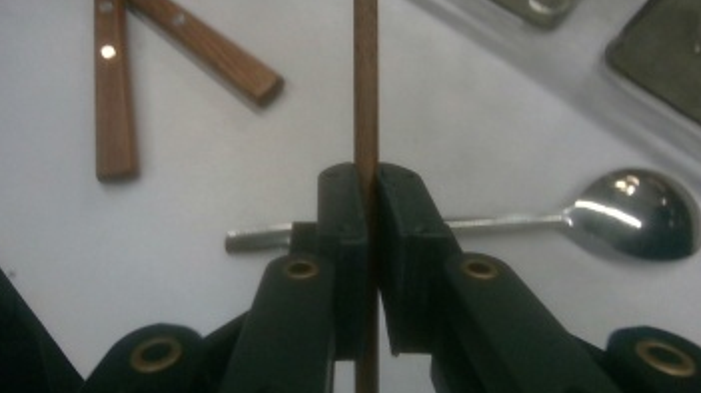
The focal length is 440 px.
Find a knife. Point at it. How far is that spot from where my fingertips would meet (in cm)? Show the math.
Where the fingertips would meet: pixel (361, 193), depth ≈ 11.2 cm
Knife: pixel (116, 162), depth ≈ 17.7 cm
Forward = object depth - fingertip depth = 17.7 - 11.2 = 6.5 cm
Right of the fingertips ≈ -9.5 cm
Down from the fingertips ≈ -0.9 cm
Straight-line distance = √(forward² + right² + down²) = √(6.5² + (-9.5)² + (-0.9)²) = 11.5 cm
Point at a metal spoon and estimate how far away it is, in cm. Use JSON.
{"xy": [634, 214], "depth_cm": 16.7}
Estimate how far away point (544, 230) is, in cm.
16.8
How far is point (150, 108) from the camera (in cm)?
19.8
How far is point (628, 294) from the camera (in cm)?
15.8
